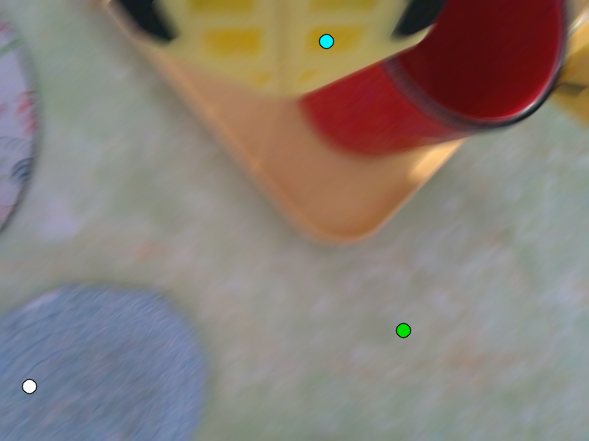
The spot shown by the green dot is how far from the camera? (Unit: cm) Approximately 21.6 cm
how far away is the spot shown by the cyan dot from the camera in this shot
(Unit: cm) Approximately 6.9 cm
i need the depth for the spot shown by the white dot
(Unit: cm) Approximately 15.7 cm
